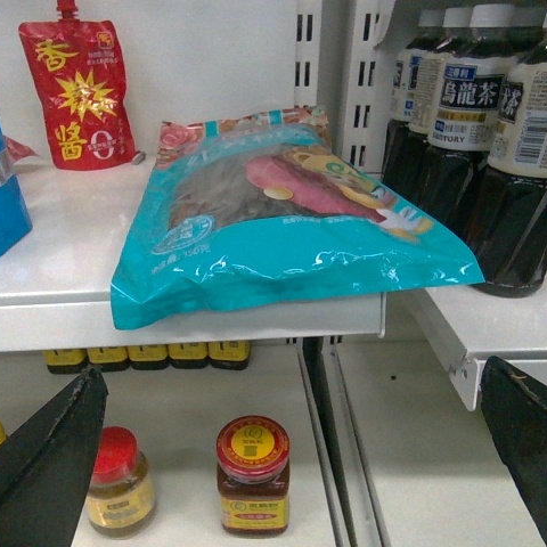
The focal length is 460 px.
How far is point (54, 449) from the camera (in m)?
0.08
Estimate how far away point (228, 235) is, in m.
0.27
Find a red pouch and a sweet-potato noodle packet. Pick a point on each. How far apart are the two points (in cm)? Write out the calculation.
Red pouch: pixel (73, 54), depth ~ 47.1 cm
Sweet-potato noodle packet: pixel (253, 217), depth ~ 28.1 cm
Offset across the image ~ 27.2 cm
Depth offset = 47.1 - 28.1 = 19.0 cm
Total distance = sqrt(offset across the image**2 + depth offset**2) = sqrt(27.2**2 + 19.0**2) = 33.2 cm
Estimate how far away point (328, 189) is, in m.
0.32
